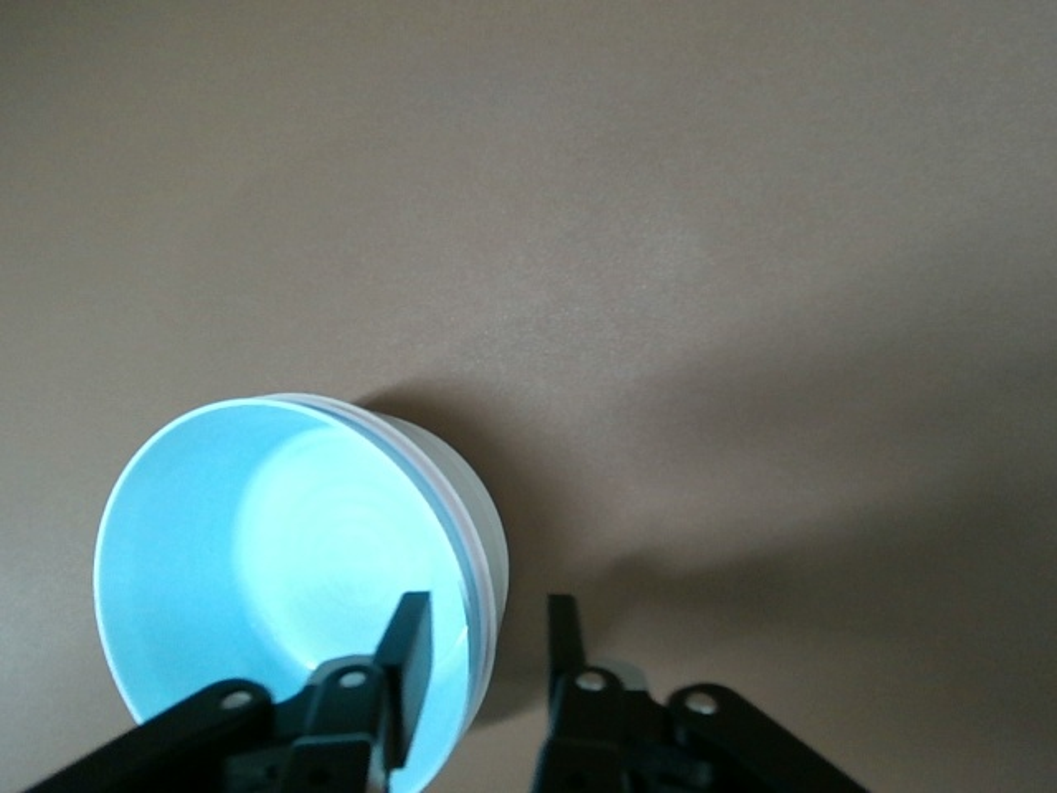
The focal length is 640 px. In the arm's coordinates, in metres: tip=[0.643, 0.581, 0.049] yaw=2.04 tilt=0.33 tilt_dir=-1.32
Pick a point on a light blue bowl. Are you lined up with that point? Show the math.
Light blue bowl: at (270, 527)
Going straight down, the gripper lands at: (490, 631)
Offset right in the image ≈ -0.094 m
Offset up in the image ≈ 0.014 m
Image right, in the arm's axes = (cos(yaw), sin(yaw)) = (cos(2.04), sin(2.04)) = (-0.452, 0.892)
Image up, in the arm's axes = (-sin(yaw), cos(yaw)) = (-0.892, -0.452)
Move = offset right * image right + offset up * image up = -0.094 * (-0.452, 0.892) + 0.014 * (-0.892, -0.452) = (0.030, -0.090) m
New position = tip + move = (0.643, 0.581) + (0.030, -0.090) = (0.673, 0.491) m
Length of the move = sqrt(0.030^2 + (-0.090)^2) = 0.095 m
Lined up (within 0.02 m)? 0.095 >= 0.02, so no
